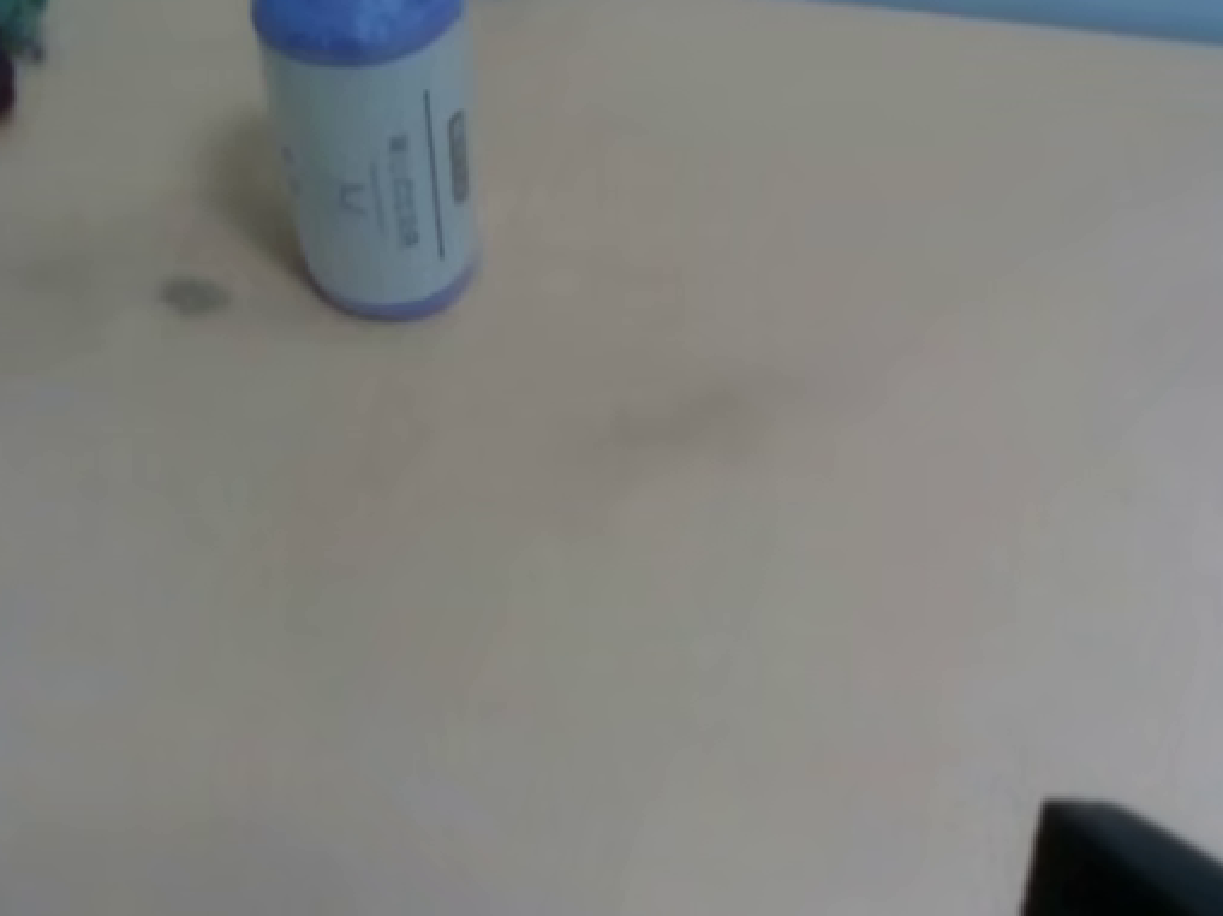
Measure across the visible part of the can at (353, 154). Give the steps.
Actual size ≈ 6.0 cm
Endpoints: (278, 159), (470, 147)
Apparent size = √((470 − 278)² + (159 − 147)²) = 192 px
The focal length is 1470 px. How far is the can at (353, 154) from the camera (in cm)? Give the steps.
Distance from the camera = focal length × actual size ÷ apparent size = 1470 × 6.0 ÷ 192 = 45.9 cm
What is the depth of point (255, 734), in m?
0.41
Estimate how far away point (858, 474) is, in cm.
46.7
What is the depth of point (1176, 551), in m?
0.45
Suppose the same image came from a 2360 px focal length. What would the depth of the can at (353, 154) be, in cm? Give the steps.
Distance from the camera = focal length × actual size ÷ apparent size = 2360 × 6.0 ÷ 192 = 73.8 cm
